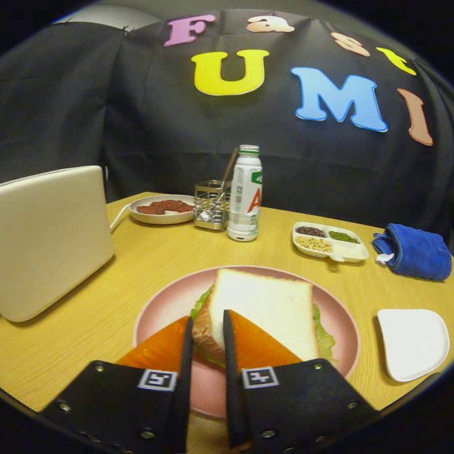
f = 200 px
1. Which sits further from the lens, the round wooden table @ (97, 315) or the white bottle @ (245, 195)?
white bottle
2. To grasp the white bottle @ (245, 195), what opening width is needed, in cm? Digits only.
5.8
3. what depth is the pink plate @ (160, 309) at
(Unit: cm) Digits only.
19.7
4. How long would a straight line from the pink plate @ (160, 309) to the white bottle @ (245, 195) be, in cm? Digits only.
26.0
